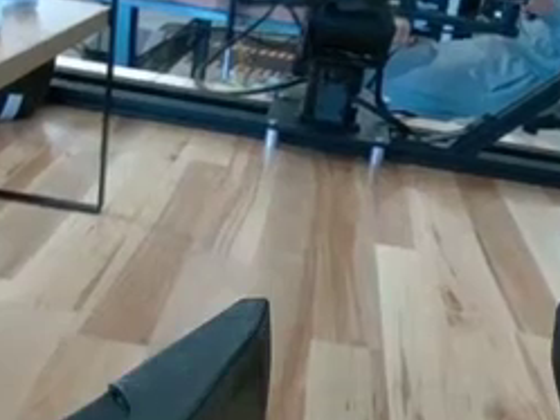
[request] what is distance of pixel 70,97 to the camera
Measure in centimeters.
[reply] 76.7 cm
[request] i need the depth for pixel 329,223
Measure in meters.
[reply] 0.586 m
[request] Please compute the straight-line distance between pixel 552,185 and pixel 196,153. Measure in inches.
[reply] 14.6 in
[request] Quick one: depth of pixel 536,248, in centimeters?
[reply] 59.4 cm
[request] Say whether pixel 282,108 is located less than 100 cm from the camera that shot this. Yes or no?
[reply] yes
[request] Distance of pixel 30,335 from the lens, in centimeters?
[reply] 40.1 cm
